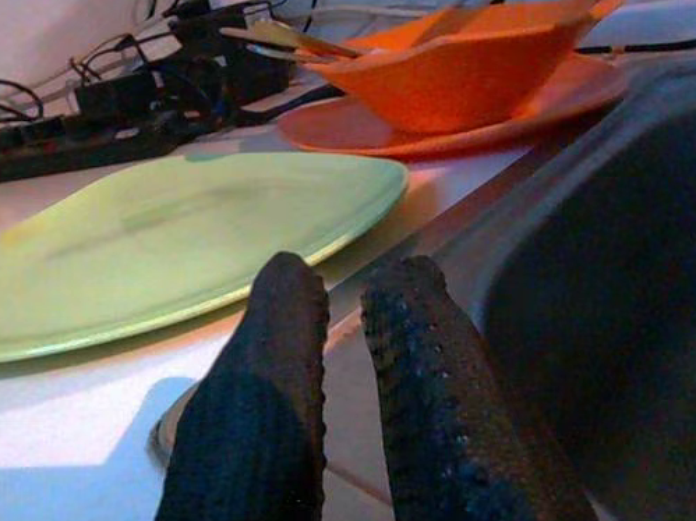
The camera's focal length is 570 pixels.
[request] Tell me the distance from the camera to pixel 463,251. (Unit: inches)
[reply] 8.0 inches
[request] I want to know how far pixel 693,404 is from the camera. (Unit: inches)
[reply] 13.6 inches
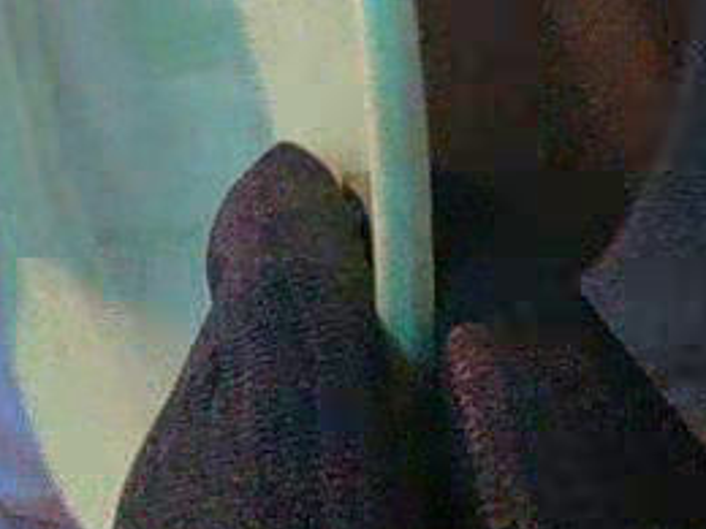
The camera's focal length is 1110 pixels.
[request] Tell me the distance from the camera to pixel 137,505. (Unit: inches)
[reply] 2.6 inches
[request] I want to know how far pixel 560,454 is from the camera. (Unit: inches)
[reply] 2.6 inches
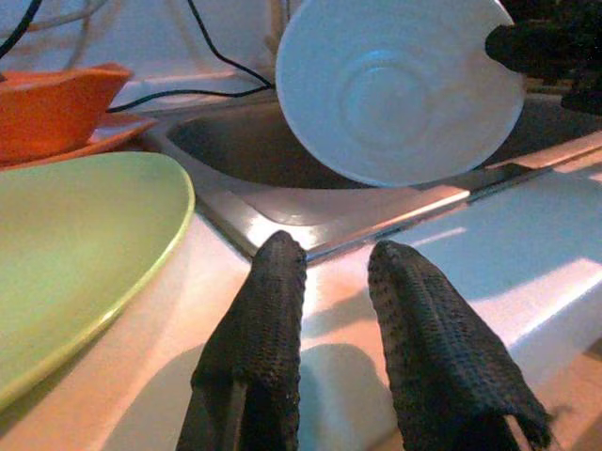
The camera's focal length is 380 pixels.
[request] Tell me the distance from the camera to pixel 470,151. (Unit: inches)
[reply] 9.4 inches
[request] I want to know how far pixel 510,342 is from the camera. (Unit: inches)
[reply] 4.7 inches
